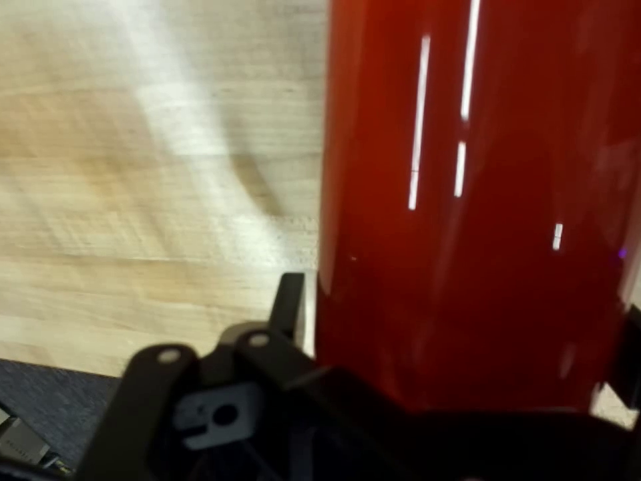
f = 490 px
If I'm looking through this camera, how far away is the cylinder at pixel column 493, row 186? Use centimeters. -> 8.8 centimeters.
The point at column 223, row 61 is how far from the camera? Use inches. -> 5.9 inches.
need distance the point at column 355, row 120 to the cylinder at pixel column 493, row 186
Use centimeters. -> 3.0 centimeters.
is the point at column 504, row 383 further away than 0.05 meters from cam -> Yes.
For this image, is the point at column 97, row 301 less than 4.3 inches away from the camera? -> No.
